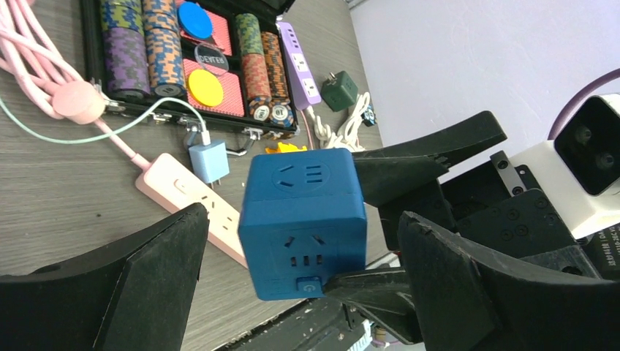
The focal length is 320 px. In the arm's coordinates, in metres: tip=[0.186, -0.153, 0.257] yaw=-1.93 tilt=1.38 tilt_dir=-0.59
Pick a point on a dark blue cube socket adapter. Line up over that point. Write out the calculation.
Dark blue cube socket adapter: at (302, 223)
Where the gripper would land: (303, 215)
Offset right in the picture ≈ -0.004 m
Offset up in the picture ≈ -0.006 m
Picture right, in the arm's axes = (cos(yaw), sin(yaw)) = (cos(-1.93), sin(-1.93)) = (-0.352, -0.936)
Picture up, in the arm's axes = (-sin(yaw), cos(yaw)) = (0.936, -0.352)
Move = offset right × picture right + offset up × picture up = -0.004 × (-0.352, -0.936) + (-0.006) × (0.936, -0.352) = (-0.004, 0.006) m
New position = tip + move = (0.186, -0.153) + (-0.004, 0.006) = (0.182, -0.147) m
Distance to move = √((-0.004)² + 0.006²) = 0.007 m
Already lined up (within 0.02 m)? 0.007 < 0.02, so yes
